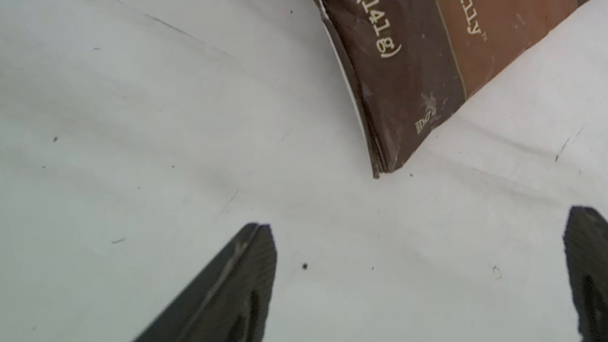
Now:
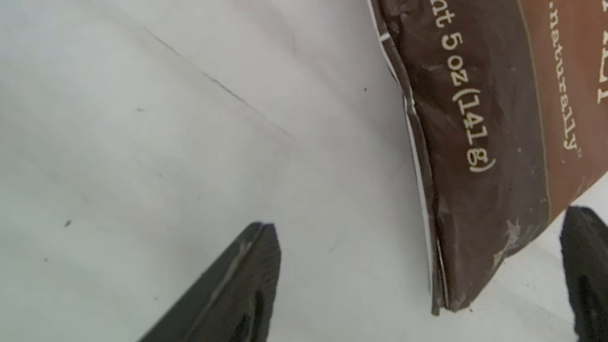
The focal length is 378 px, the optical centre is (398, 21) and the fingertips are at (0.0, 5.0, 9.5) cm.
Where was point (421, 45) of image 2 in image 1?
out of view
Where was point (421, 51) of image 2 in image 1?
out of view
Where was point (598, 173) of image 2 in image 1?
[511, 55]
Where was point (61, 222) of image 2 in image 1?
[49, 139]
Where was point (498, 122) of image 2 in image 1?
[398, 15]
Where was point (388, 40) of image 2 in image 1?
out of view
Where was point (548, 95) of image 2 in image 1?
out of view
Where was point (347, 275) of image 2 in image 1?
[298, 157]
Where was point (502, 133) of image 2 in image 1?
[403, 23]
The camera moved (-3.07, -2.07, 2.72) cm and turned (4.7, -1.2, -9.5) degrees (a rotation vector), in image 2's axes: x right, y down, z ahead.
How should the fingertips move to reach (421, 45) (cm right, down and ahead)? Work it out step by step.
Same point in image 1: out of view, so can't triangulate
Depth ~ 11.8 cm
Right of the camera = (x - centre x) * depth / focal length = (421 - 398) * 11.8 / 378 = 0.7 cm
Down from the camera = (y - centre y) * depth / focal length = (45 - 21) * 11.8 / 378 = 0.7 cm
Offset = (right, down, depth) - fingertips = (0.7, 0.7, 11.8) - (0.0, 5.0, 9.5) = (0.7, -4.3, 2.3) cm
Would closing now pinch that exact spot? no
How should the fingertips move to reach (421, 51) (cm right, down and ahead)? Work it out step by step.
Same point in image 1: out of view, so can't triangulate
Depth ~ 11.8 cm
Right of the camera = (x - centre x) * depth / focal length = (421 - 398) * 11.8 / 378 = 0.7 cm
Down from the camera = (y - centre y) * depth / focal length = (51 - 21) * 11.8 / 378 = 0.9 cm
Offset = (right, down, depth) - fingertips = (0.7, 0.9, 11.8) - (0.0, 5.0, 9.5) = (0.7, -4.1, 2.3) cm
Would closing now pinch that exact spot? no
